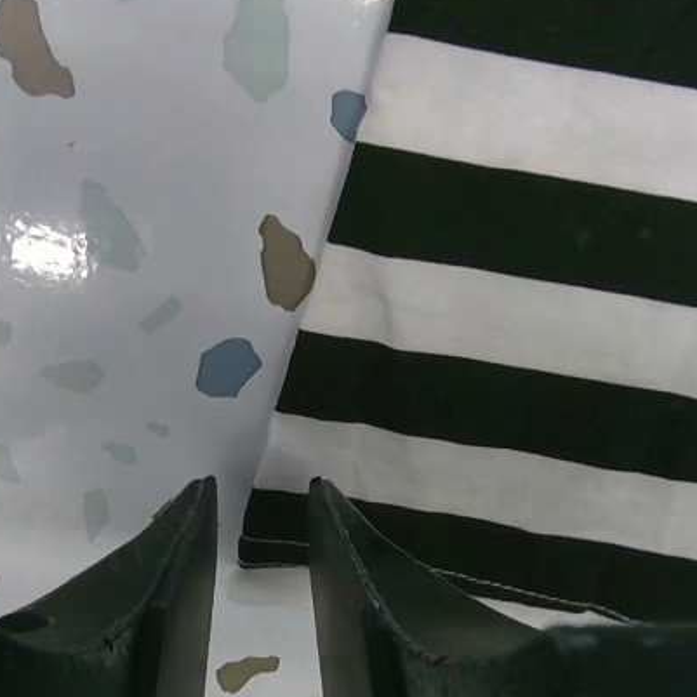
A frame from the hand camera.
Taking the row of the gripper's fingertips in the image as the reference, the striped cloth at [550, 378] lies above it.
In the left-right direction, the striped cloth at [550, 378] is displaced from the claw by 6.2 cm to the right.
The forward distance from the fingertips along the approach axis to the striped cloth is 1.8 cm.
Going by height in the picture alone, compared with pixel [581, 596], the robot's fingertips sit higher.
